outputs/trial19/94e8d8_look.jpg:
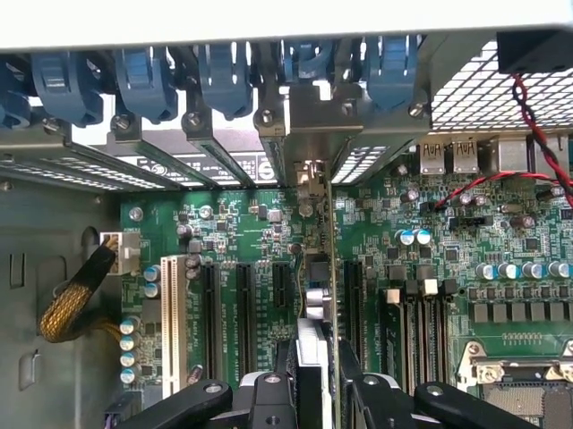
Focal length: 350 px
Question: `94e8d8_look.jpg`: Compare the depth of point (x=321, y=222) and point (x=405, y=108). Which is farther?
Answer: Point (x=321, y=222)

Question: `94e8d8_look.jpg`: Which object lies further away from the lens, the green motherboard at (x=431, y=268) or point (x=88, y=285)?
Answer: The green motherboard at (x=431, y=268)

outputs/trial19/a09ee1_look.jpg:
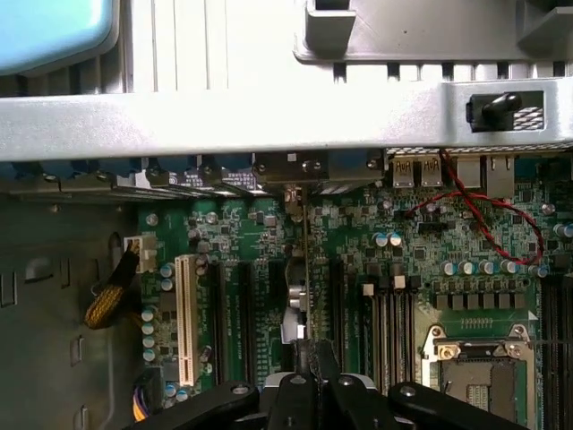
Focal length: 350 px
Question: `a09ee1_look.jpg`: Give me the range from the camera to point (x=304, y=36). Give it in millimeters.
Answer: About 255 mm

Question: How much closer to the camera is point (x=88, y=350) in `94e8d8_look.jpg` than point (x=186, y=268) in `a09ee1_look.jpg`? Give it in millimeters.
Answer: 46 mm

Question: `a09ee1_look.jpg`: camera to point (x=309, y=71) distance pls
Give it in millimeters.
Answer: About 260 mm

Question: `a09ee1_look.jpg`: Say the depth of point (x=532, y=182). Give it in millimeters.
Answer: About 237 mm

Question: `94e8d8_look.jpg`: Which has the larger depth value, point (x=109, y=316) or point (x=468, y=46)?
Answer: Point (x=109, y=316)

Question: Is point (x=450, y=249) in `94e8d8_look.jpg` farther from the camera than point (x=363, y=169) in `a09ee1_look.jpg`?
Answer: Yes

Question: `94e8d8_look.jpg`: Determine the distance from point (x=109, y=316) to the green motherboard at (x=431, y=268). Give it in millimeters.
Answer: About 185 mm

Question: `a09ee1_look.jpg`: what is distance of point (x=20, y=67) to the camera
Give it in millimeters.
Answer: About 237 mm

